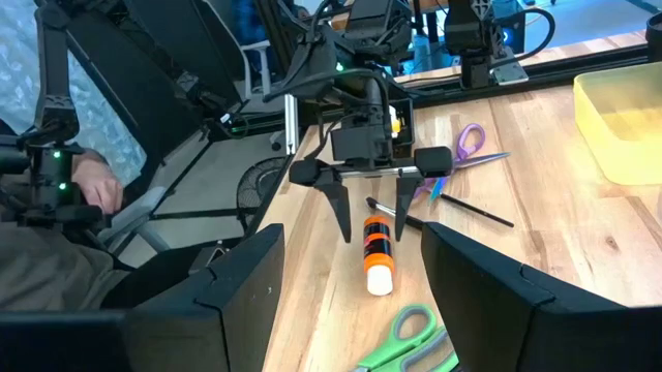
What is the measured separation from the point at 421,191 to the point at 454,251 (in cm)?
40.7

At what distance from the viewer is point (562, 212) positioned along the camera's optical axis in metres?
0.390

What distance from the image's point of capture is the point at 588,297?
0.211ft

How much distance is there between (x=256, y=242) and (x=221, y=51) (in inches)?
145.96

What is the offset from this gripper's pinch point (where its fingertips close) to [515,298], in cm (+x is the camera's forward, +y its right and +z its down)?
(-4.2, 2.7, 0.5)

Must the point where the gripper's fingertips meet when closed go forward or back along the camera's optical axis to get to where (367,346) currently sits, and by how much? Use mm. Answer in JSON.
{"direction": "forward", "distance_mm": 225}

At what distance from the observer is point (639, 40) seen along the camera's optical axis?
24.81 inches

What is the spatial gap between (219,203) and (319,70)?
6.383ft

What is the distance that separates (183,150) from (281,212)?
8.983ft

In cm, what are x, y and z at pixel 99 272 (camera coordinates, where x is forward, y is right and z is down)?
(73.7, -50.7, 19.6)

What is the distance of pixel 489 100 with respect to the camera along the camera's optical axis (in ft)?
2.069

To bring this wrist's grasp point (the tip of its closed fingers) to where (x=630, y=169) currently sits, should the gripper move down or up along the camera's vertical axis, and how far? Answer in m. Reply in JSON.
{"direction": "up", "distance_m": 0.034}

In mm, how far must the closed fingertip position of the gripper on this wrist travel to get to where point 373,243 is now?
293

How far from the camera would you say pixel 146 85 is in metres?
2.691

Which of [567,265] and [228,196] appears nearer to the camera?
[567,265]

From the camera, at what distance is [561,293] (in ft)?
0.212

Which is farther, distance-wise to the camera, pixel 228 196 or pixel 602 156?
pixel 228 196

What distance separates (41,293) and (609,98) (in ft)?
3.252

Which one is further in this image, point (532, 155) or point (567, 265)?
point (532, 155)

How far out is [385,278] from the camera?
36.2cm

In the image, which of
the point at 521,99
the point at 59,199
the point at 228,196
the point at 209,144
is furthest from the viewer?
the point at 209,144

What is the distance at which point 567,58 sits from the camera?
635 millimetres

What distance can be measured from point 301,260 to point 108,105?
2475mm

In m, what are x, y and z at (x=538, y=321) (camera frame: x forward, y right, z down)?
(0.061, 0.038, 0.025)

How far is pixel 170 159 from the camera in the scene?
2.889m

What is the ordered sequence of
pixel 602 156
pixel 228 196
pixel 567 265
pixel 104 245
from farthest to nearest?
pixel 228 196 > pixel 104 245 > pixel 602 156 > pixel 567 265

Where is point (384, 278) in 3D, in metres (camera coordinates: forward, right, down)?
(0.362, 0.058, 0.102)
